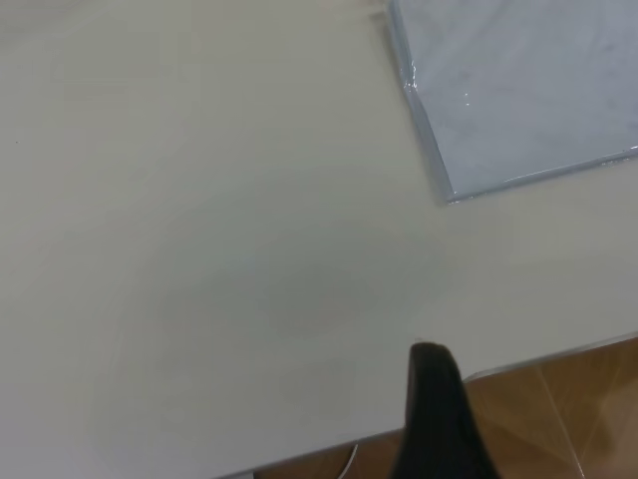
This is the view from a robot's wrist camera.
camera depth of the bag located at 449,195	53.2cm
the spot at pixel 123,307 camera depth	50.4cm
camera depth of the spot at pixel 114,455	45.4cm
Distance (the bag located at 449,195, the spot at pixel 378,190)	6.1cm
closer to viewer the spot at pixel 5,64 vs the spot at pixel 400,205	The spot at pixel 400,205
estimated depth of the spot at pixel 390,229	52.1cm
